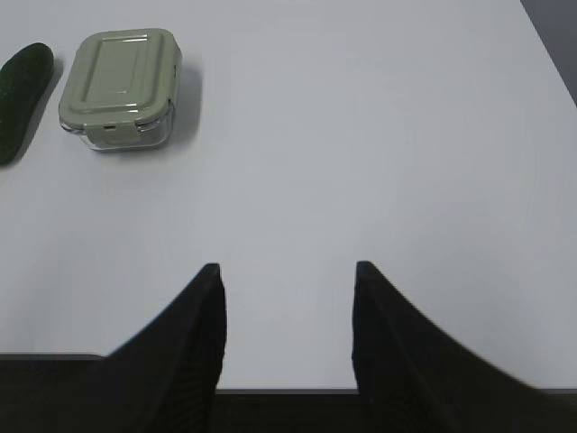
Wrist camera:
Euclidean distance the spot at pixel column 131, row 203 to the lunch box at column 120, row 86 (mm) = 110
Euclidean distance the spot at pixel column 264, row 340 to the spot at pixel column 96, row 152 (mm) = 260
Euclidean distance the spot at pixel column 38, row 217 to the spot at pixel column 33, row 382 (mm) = 169
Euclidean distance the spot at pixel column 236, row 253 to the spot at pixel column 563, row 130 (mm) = 349
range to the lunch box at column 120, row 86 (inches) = 16.4
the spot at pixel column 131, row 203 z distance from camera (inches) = 16.3
